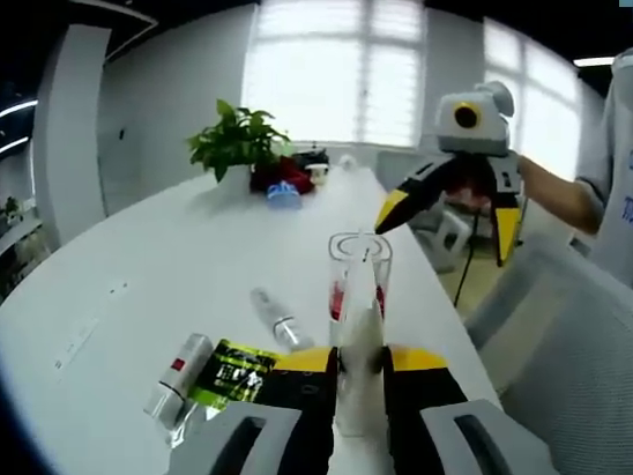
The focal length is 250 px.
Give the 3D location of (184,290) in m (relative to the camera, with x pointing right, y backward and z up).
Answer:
(-0.229, -0.369, -0.087)

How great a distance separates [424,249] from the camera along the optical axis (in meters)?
1.30

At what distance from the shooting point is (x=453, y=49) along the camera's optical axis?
5.008ft

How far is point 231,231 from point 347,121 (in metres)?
1.81

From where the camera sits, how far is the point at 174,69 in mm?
1763

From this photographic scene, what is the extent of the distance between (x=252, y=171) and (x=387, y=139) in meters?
1.57

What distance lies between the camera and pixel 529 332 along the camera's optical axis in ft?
0.67

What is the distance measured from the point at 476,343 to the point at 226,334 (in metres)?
0.34

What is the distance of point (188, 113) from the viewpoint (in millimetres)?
1955

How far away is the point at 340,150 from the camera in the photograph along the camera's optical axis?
203.0cm

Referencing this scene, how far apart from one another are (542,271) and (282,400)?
0.32 m

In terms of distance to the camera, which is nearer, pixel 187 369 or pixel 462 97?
pixel 462 97

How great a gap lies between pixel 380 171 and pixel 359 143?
77.9 cm

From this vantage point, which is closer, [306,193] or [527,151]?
[306,193]

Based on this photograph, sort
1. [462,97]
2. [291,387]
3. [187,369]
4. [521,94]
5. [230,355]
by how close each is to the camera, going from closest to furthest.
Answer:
[291,387], [462,97], [187,369], [230,355], [521,94]

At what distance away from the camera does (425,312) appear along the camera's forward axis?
1.045 ft

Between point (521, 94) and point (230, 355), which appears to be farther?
point (521, 94)

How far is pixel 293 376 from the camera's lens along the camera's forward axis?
0.09 m

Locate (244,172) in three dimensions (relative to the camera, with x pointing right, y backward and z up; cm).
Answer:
(-27.4, -86.9, 23.9)

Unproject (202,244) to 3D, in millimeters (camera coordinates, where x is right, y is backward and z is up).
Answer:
(-267, -530, -15)

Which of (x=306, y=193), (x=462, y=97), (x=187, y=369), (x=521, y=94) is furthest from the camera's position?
(x=521, y=94)

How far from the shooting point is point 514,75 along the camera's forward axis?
4.806ft

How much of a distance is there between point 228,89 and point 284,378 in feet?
8.03
